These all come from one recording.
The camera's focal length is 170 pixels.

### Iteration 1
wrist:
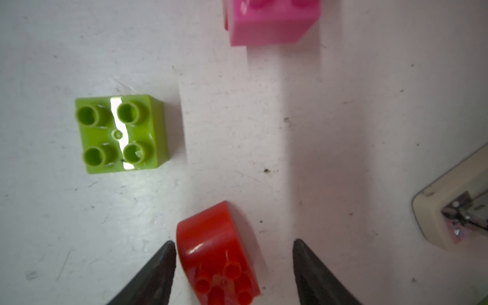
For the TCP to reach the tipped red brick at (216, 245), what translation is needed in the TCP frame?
0.4 inches to the left, 0.4 inches up and 0.2 inches back to reach the tipped red brick at (216, 245).


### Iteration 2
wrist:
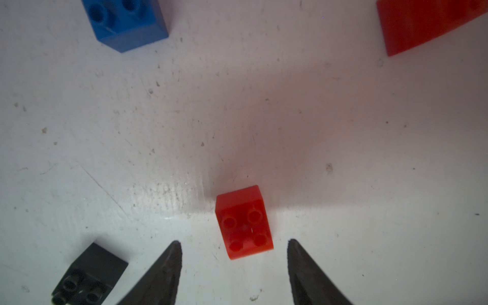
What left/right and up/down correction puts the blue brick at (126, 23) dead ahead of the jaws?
I'd say 2.3 inches to the left and 4.1 inches up.

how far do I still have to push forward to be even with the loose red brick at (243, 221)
Still 0.6 inches.

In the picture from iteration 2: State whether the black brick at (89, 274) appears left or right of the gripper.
Left, judging by the image.

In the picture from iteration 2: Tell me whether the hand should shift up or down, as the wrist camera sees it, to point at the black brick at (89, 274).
Nudge it down.

